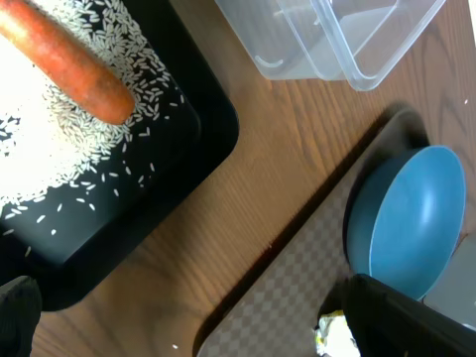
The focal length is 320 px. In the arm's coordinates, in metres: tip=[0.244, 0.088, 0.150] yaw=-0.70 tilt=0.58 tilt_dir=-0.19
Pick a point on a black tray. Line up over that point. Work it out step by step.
Black tray: pixel (69, 264)
Spot straight below the gripper: (82, 189)
Error right in the picture ~ -0.012 m
Error up in the picture ~ -0.054 m
Picture right, in the arm's axes = (cos(yaw), sin(yaw)) = (cos(-0.70), sin(-0.70)) = (0.765, -0.644)
Picture up, in the arm's axes = (-sin(yaw), cos(yaw)) = (0.644, 0.765)
Move = error right * picture right + error up * picture up = -0.012 * (0.765, -0.644) + (-0.054) * (0.644, 0.765) = (-0.044, -0.034) m
Goal = tip + move = (0.244, 0.088) + (-0.044, -0.034) = (0.200, 0.054) m
Distance to move = sqrt((-0.044)**2 + (-0.034)**2) = 0.056 m
Lined up before moving (within 0.02 m)? 0.056 >= 0.02, so no
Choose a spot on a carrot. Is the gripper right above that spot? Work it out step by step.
Carrot: pixel (78, 73)
Spot straight below the gripper: (82, 189)
Error right in the picture ~ -0.004 m
Error up in the picture ~ 0.075 m
Picture right, in the arm's axes = (cos(yaw), sin(yaw)) = (cos(-0.70), sin(-0.70)) = (0.765, -0.644)
Picture up, in the arm's axes = (-sin(yaw), cos(yaw)) = (0.644, 0.765)
Move = error right * picture right + error up * picture up = -0.004 * (0.765, -0.644) + 0.075 * (0.644, 0.765) = (0.045, 0.060) m
Goal = tip + move = (0.244, 0.088) + (0.045, 0.060) = (0.289, 0.148) m
Distance to move = sqrt(0.045**2 + 0.060**2) = 0.075 m
Lined up (within 0.02 m)? 0.075 >= 0.02, so no
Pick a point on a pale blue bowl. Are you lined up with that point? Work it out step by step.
Pale blue bowl: pixel (410, 204)
Spot straight below the gripper: (82, 189)
Error right in the picture ~ 0.414 m
Error up in the picture ~ -0.059 m
Picture right, in the arm's axes = (cos(yaw), sin(yaw)) = (cos(-0.70), sin(-0.70)) = (0.765, -0.644)
Picture up, in the arm's axes = (-sin(yaw), cos(yaw)) = (0.644, 0.765)
Move = error right * picture right + error up * picture up = 0.414 * (0.765, -0.644) + (-0.059) * (0.644, 0.765) = (0.279, -0.312) m
Goal = tip + move = (0.244, 0.088) + (0.279, -0.312) = (0.523, -0.224) m
Distance to move = sqrt(0.279**2 + (-0.312)**2) = 0.419 m
Lined up (within 0.02 m)? 0.419 >= 0.02, so no
